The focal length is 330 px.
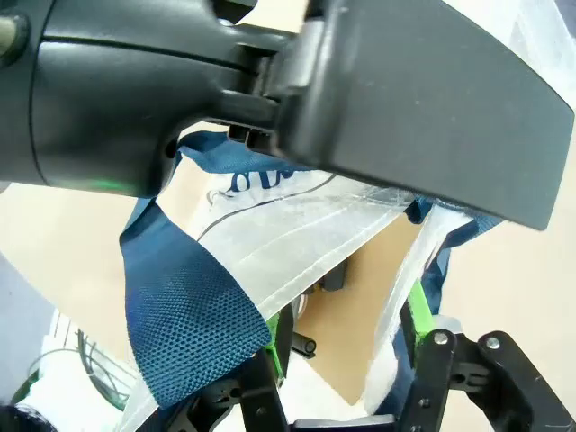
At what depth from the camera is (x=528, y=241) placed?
1.052ft

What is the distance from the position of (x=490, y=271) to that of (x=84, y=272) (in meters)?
0.49

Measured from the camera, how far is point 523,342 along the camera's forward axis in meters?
0.31

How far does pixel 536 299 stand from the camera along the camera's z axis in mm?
315

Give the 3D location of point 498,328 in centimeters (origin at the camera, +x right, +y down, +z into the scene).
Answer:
(25.6, 12.1, 31.9)

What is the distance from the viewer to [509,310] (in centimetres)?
31.9

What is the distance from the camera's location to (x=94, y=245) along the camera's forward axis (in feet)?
1.18

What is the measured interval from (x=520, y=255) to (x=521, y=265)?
0.043ft

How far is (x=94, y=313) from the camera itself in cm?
35.3

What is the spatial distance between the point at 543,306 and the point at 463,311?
0.13 metres

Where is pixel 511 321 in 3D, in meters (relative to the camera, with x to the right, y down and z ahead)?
(0.276, 0.116, 0.318)

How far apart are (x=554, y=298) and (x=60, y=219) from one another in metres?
0.66

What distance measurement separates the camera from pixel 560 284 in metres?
0.31

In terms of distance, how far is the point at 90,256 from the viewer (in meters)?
0.36

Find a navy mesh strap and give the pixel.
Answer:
(184, 315)
